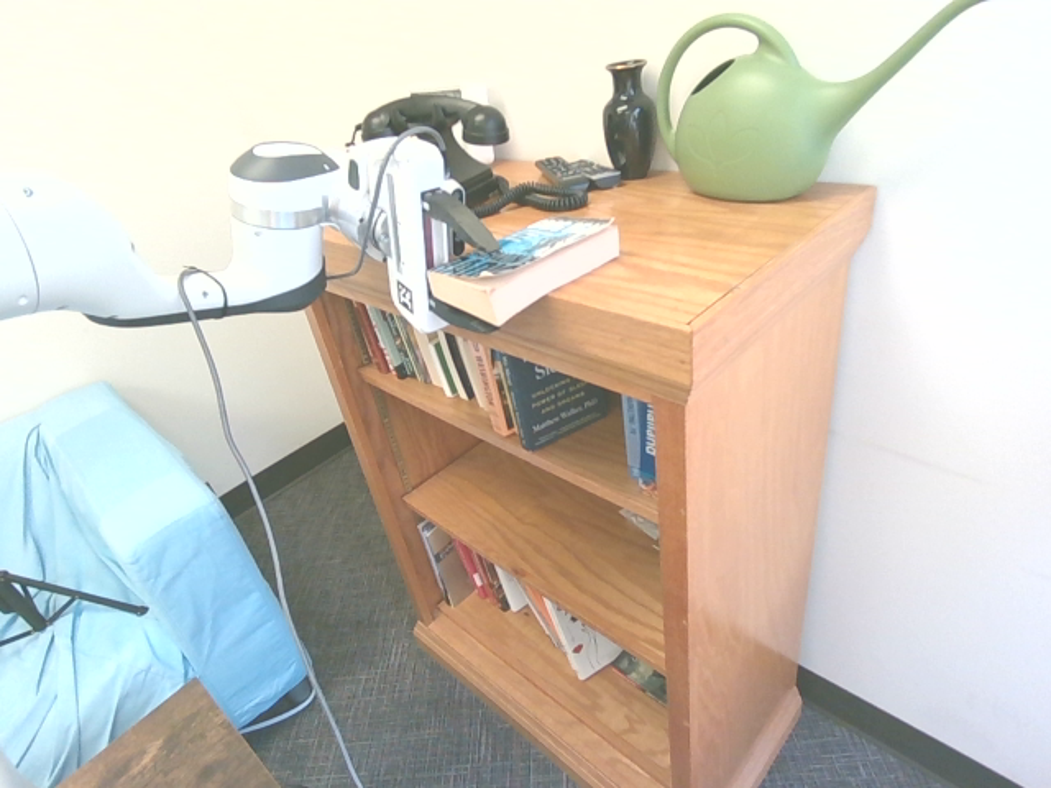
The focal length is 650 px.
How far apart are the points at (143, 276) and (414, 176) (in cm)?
25.6
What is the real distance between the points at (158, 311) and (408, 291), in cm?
23.8
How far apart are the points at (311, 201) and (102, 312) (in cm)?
22.6
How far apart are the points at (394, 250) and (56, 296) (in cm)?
30.1
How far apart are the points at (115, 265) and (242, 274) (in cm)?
16.4
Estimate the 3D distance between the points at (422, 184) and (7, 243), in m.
0.32
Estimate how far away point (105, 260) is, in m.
0.53
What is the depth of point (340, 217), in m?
0.70
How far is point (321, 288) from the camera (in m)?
0.75
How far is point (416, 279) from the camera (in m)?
0.67
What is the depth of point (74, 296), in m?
0.53
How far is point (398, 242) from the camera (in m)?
0.68
